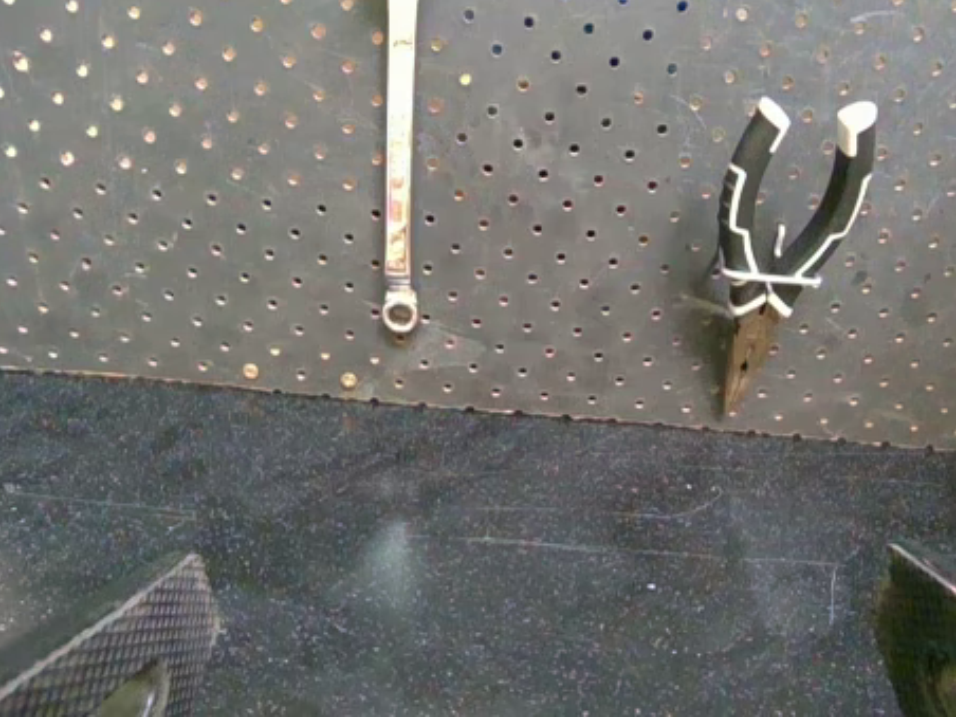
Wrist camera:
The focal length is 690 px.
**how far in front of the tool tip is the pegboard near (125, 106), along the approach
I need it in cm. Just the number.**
24.3

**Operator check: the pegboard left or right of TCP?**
left

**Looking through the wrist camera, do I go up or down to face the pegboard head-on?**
up

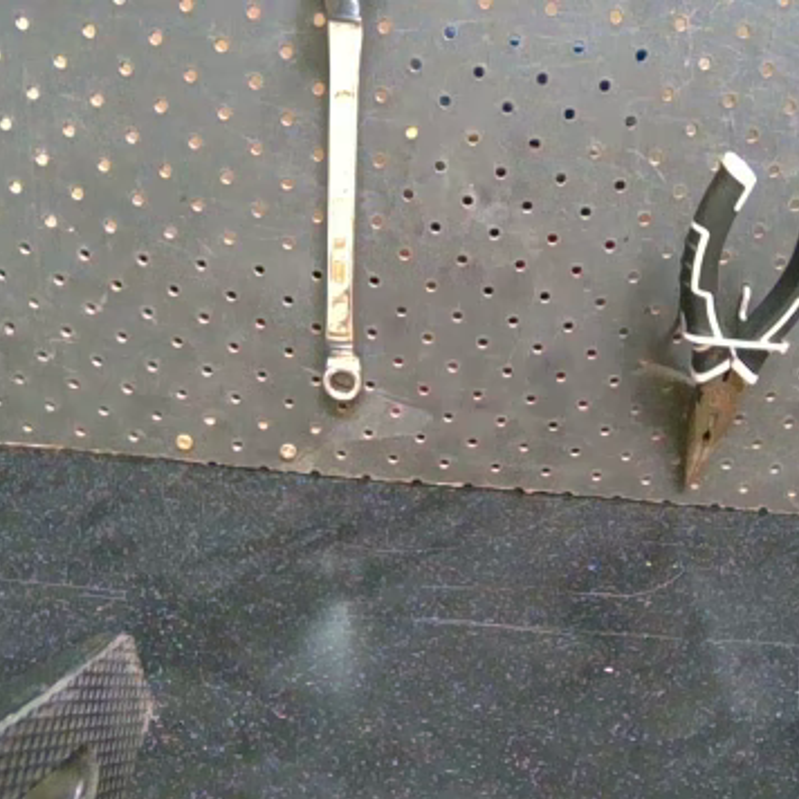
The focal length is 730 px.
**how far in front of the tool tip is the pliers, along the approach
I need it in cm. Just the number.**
22.8

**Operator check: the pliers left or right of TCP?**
right

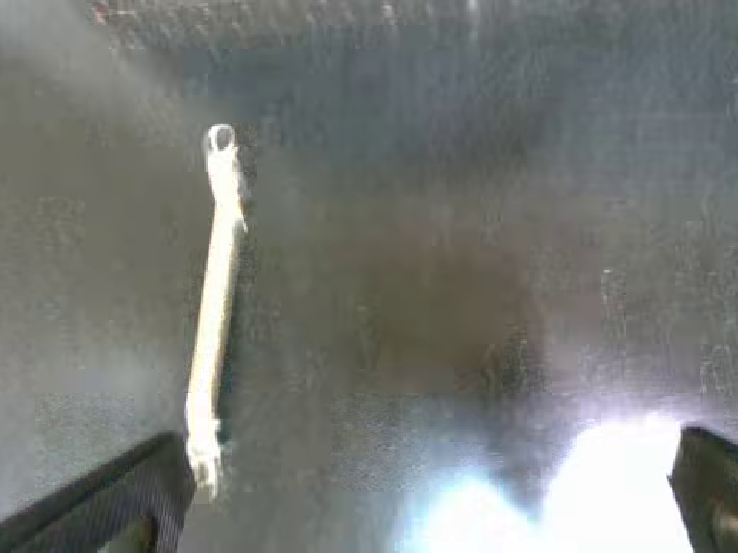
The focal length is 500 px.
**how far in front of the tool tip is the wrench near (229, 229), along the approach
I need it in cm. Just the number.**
22.0

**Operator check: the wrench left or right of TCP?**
left

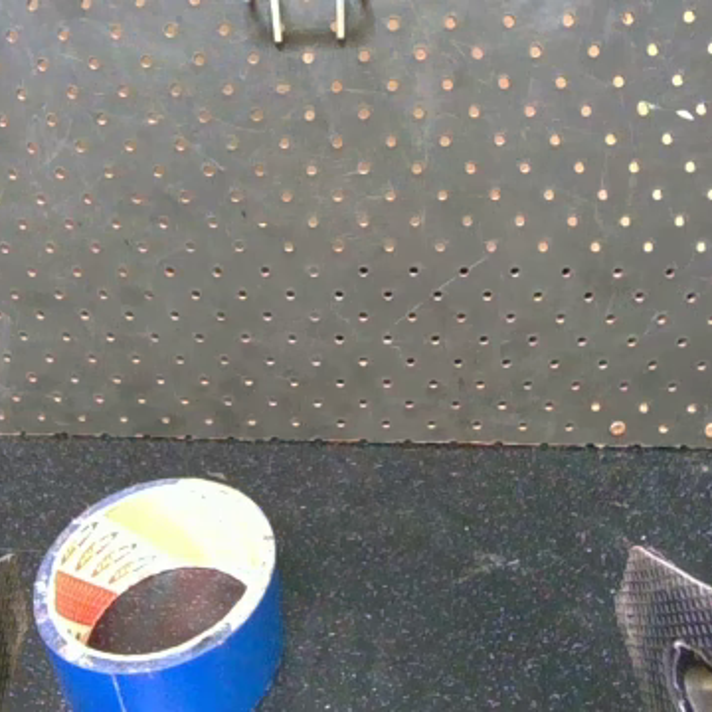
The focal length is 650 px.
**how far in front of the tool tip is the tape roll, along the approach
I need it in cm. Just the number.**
13.1

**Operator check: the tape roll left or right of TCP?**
left

